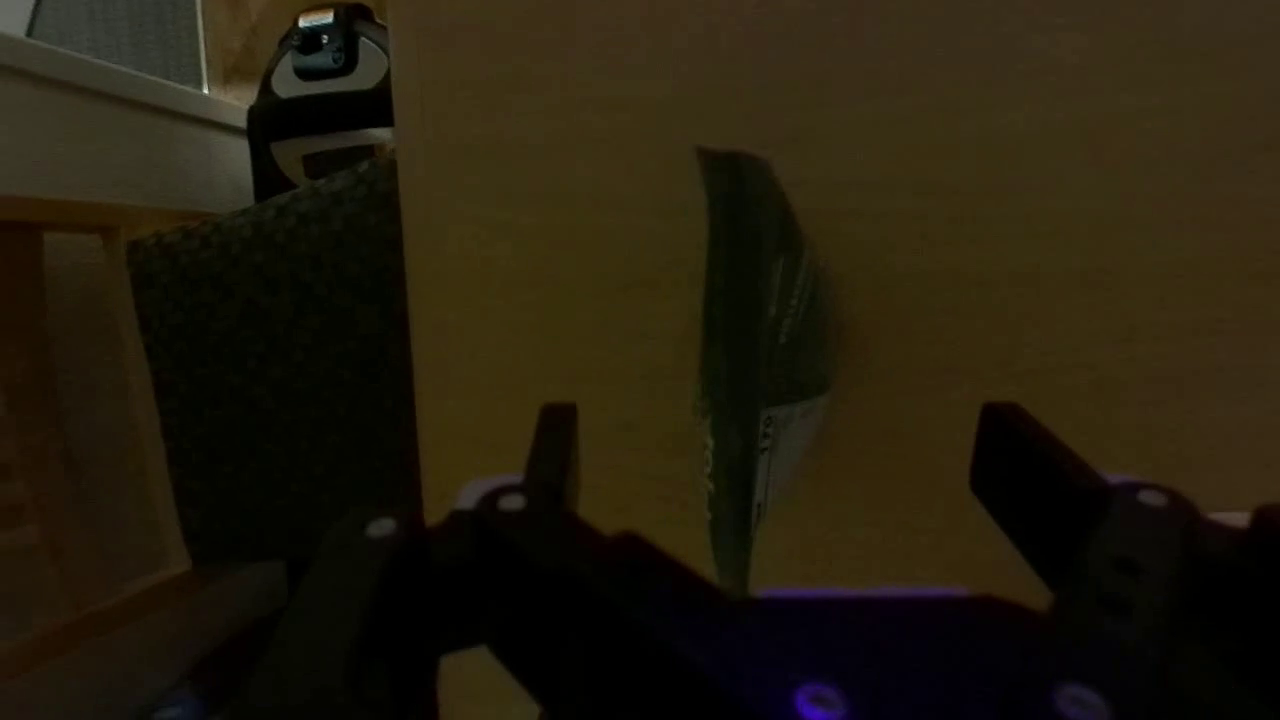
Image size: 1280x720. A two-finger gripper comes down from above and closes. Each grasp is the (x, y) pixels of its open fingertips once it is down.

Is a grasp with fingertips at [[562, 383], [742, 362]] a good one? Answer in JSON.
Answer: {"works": false, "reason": "finger_hits_object"}

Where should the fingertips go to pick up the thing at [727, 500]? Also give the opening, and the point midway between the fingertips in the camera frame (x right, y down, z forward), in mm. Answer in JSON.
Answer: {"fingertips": [[643, 375], [830, 355]], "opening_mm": 57, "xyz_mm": [27, 1, 222]}

